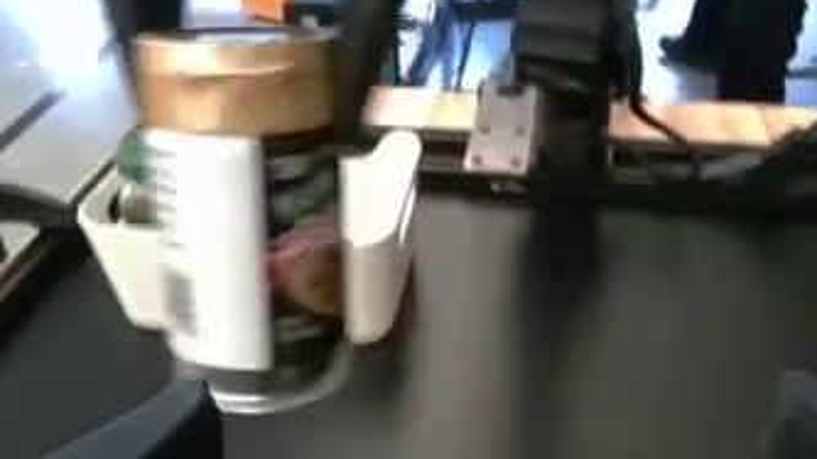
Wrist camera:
Would an arrow drawn from the gripper pointing toward the barcode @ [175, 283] aim to the right or left? Answer: left
Was the camera aimed too far left to have the barcode centred? Answer: no
